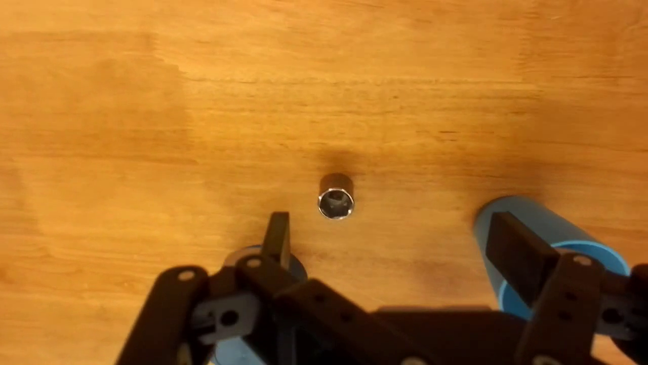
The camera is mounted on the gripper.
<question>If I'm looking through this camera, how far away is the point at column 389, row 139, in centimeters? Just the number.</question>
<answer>28.1</answer>
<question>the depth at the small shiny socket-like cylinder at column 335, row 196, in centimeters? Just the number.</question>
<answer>27.1</answer>
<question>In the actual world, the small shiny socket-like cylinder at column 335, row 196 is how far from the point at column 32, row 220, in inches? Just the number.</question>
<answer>10.9</answer>
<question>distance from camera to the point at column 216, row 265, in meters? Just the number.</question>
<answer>0.340</answer>
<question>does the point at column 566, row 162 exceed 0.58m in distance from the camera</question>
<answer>No</answer>
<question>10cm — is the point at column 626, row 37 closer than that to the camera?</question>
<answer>No</answer>
